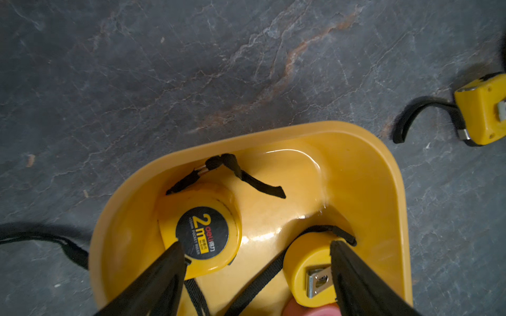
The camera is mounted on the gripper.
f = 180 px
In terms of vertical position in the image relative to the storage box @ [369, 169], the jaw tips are further down.
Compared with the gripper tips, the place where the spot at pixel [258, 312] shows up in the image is lower.
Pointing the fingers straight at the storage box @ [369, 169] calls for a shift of 7 centimetres right and 3 centimetres up.
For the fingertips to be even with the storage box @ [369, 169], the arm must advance 3 centimetres.
